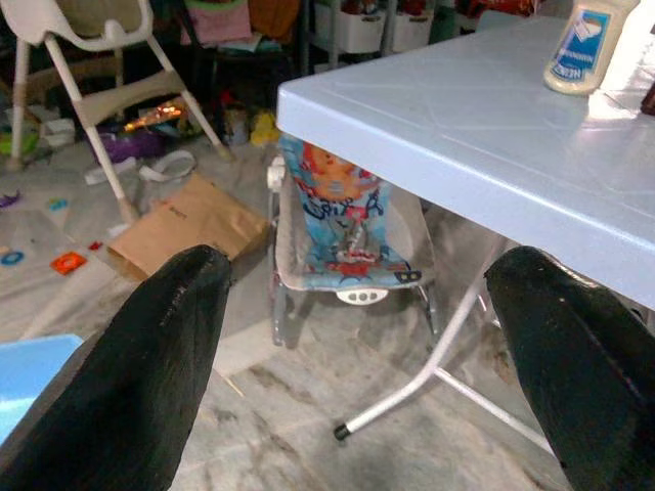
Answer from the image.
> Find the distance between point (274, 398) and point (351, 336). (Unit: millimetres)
247
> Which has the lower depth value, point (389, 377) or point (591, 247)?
point (591, 247)
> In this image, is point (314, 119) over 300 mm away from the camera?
Yes
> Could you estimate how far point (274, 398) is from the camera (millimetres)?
921
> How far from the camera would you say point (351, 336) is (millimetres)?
1056
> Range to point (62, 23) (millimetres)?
1107
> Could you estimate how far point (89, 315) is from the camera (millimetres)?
1017
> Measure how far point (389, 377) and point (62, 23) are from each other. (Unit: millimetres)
1237
